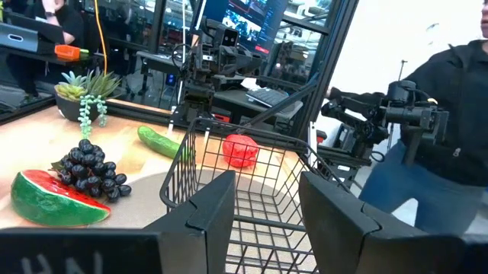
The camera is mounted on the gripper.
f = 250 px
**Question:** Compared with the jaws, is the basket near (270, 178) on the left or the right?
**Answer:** Right.

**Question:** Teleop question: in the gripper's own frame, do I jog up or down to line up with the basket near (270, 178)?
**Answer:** Down.

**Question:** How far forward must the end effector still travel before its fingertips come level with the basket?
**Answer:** 0.389 meters.

